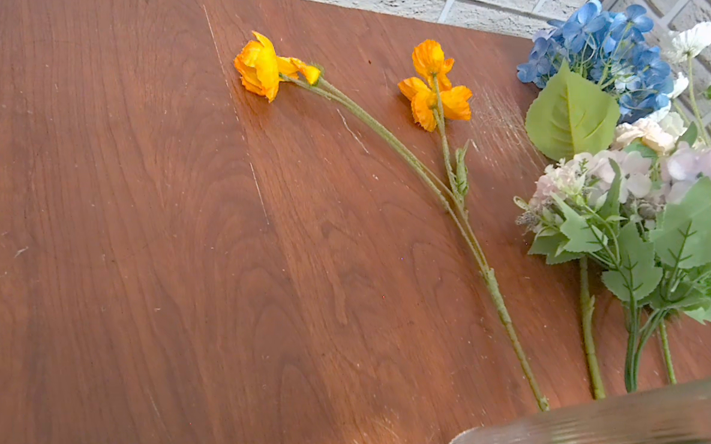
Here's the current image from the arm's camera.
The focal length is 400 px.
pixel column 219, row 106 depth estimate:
33 centimeters
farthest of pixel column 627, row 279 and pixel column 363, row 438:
pixel column 627, row 279
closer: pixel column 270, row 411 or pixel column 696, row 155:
pixel column 270, row 411
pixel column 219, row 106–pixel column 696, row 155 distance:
38 centimeters
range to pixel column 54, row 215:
24 centimeters
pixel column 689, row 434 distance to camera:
12 centimeters
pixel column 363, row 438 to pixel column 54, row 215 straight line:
22 centimeters
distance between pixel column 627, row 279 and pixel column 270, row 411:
30 centimeters
